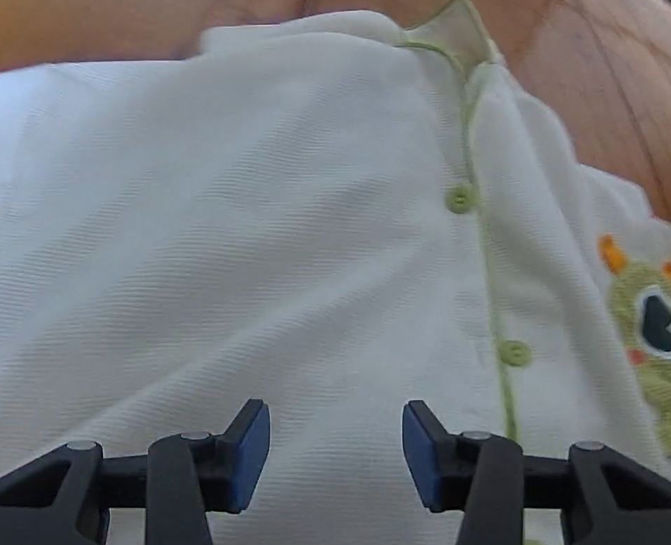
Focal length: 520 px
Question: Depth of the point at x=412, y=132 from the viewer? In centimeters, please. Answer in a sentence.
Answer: Looking through the camera, the point at x=412, y=132 is about 29.0cm away.

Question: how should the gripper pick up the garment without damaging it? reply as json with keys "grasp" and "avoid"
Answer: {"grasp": "gently pinch a fold of the fabric and lift slowly", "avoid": "pulling on the fastenings or the decoration"}

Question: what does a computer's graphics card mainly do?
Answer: it processes and renders the images that get shown on the screen.

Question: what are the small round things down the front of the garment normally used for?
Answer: they're buttons, used to fasten the front of the garment closed.

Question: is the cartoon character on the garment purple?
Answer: no, the character is mostly green with a bit of orange.

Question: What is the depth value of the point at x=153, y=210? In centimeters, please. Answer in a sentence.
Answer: The point at x=153, y=210 is at a depth of 22.1cm.

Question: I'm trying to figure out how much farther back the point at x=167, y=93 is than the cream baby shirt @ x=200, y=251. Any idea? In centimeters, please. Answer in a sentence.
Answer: Compared with the cream baby shirt @ x=200, y=251, the point at x=167, y=93 is farther from the lens by 4.4cm.

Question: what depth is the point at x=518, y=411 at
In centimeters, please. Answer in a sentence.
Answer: The range from the camera to the point at x=518, y=411 is 21.9cm.

